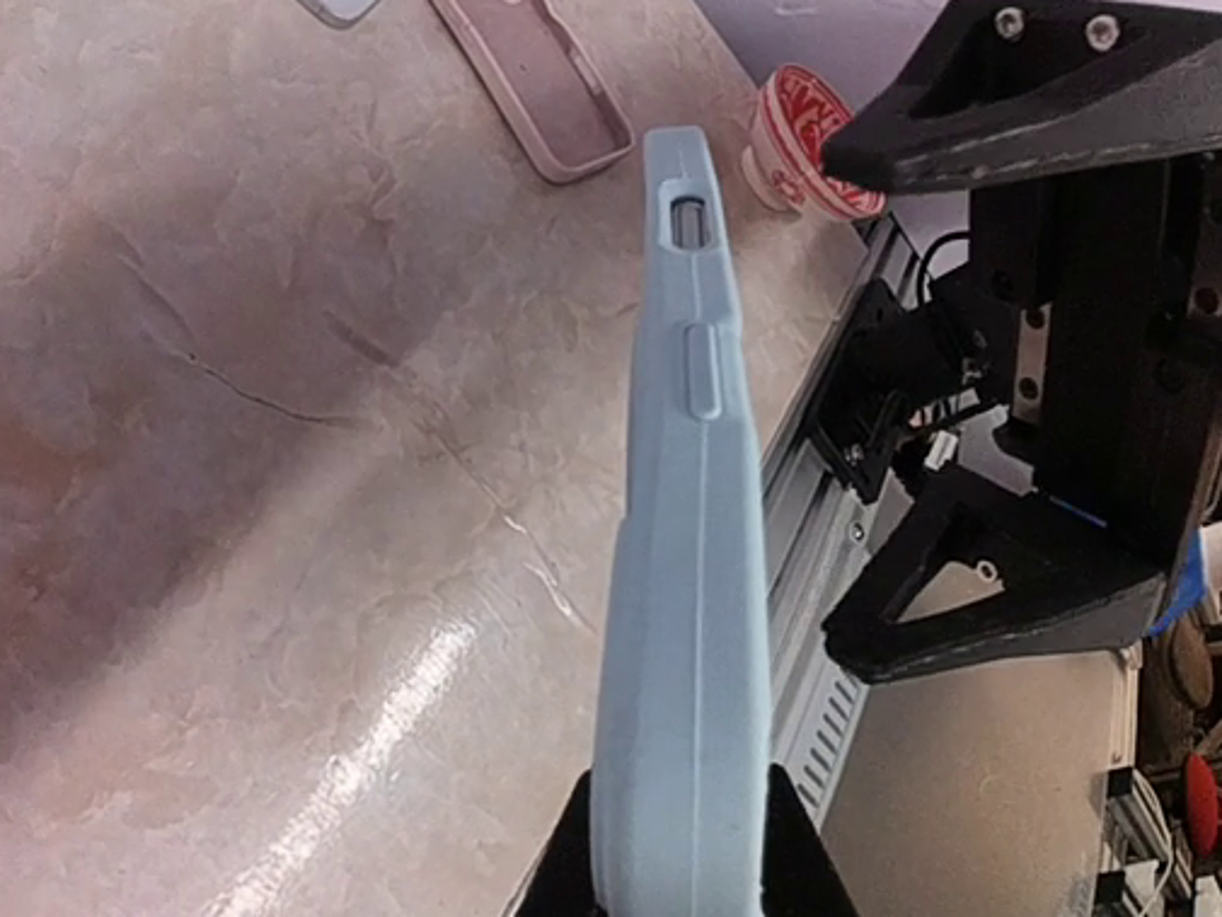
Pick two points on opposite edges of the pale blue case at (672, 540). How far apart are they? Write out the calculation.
Real span ≈ 1.2 cm
Opposite edges: (619, 539), (764, 544)
Span in the image = √((764 − 619)² + (544 − 539)²) = 145 px
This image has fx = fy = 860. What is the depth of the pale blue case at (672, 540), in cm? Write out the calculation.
Depth = focal length × real span / span in the image = 860 × 1.2 / 145 = 7.1 cm
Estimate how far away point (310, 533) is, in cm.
25.1
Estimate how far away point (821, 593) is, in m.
0.433
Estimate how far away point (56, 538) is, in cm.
19.0
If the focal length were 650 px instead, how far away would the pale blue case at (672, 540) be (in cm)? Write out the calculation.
Depth = focal length × real span / span in the image = 650 × 1.2 / 145 = 5.4 cm
